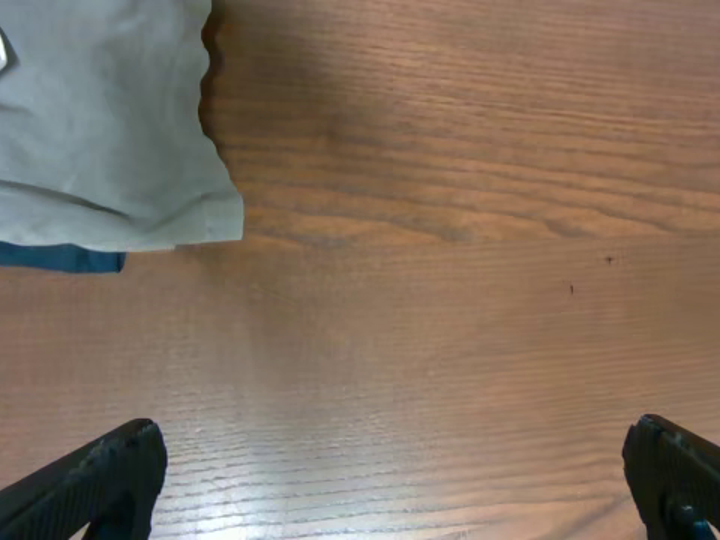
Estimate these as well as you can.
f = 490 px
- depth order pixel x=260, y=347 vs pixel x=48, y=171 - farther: pixel x=260, y=347
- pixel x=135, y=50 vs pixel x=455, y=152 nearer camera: pixel x=135, y=50
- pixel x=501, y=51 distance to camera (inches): 13
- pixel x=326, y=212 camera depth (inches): 12
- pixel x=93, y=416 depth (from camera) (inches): 11
